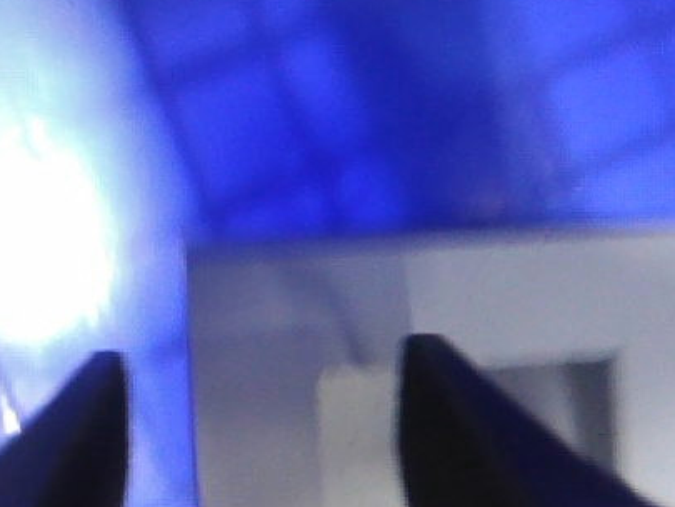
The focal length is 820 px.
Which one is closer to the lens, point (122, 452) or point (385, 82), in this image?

Point (122, 452).

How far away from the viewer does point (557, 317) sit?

152 mm.

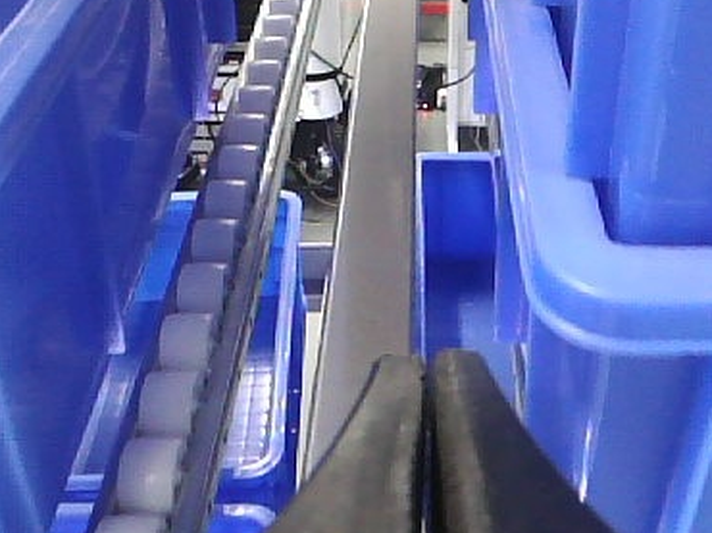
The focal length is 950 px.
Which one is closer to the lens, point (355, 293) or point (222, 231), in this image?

Point (355, 293).

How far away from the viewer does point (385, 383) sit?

107 mm.

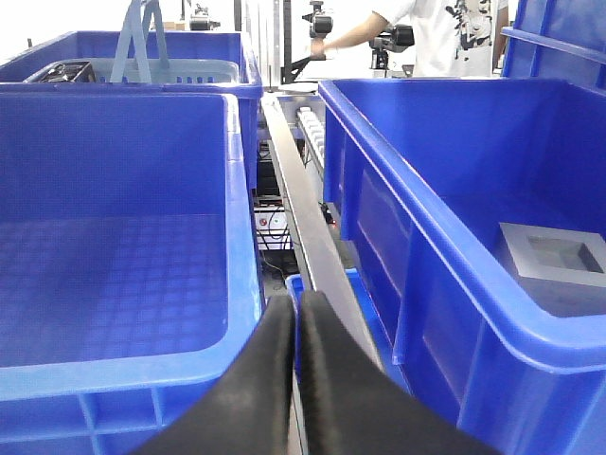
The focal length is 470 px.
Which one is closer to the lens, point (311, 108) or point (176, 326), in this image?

Point (176, 326).

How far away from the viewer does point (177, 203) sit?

593 mm.

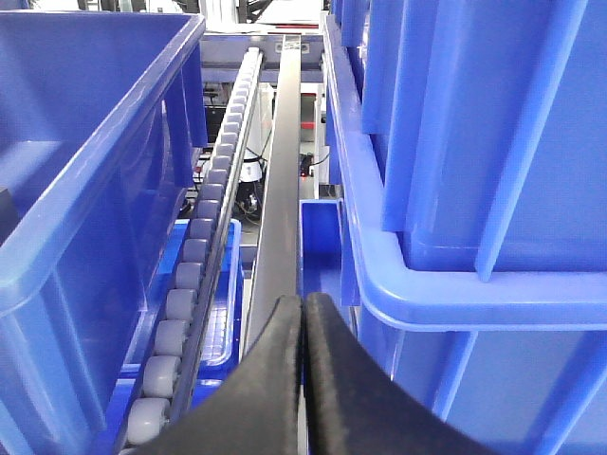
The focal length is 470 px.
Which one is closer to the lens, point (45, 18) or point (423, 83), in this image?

Point (423, 83).

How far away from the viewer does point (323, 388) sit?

78 mm.

